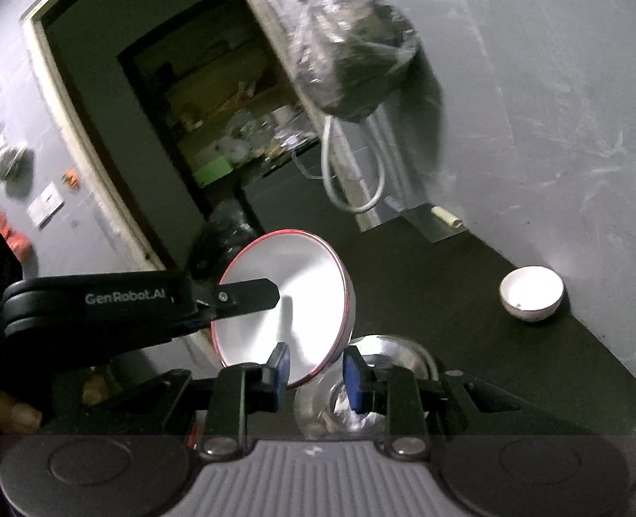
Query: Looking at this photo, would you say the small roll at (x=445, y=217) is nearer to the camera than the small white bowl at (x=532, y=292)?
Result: no
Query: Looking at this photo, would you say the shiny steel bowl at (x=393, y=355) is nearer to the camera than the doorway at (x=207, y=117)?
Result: yes
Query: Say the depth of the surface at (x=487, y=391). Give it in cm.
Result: roughly 7.5 cm
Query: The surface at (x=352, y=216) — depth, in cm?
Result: roughly 138.6 cm
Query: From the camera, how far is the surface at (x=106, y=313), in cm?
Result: roughly 9.6 cm
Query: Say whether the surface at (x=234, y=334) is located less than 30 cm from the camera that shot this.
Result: yes
